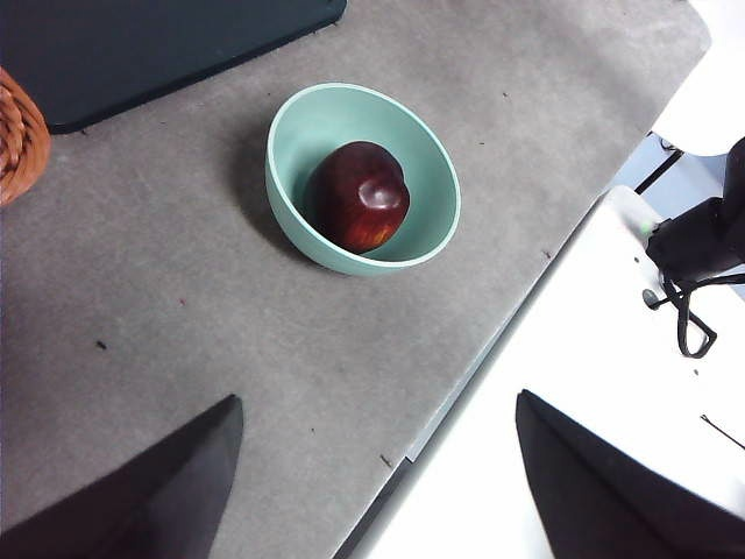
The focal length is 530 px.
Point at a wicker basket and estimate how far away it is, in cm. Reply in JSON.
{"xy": [25, 134], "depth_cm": 21.5}
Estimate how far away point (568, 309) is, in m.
0.411
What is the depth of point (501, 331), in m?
0.385
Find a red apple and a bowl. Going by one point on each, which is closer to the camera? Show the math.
Red apple: pixel (355, 192), depth ≈ 29.2 cm
Bowl: pixel (324, 117), depth ≈ 33.2 cm
Depths: 29.2 < 33.2
Answer: red apple
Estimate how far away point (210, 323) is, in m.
0.282
